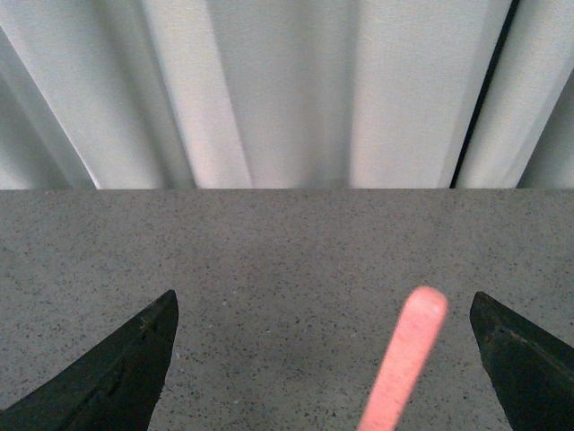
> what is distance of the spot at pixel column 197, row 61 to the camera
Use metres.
0.320 m
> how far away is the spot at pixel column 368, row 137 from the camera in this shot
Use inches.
14.9 in
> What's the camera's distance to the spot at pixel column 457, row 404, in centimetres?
24.5 cm
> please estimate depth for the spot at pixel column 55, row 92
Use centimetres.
35.1 cm
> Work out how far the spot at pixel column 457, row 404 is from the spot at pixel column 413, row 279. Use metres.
0.108 m
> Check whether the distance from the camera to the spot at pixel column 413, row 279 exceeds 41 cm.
No
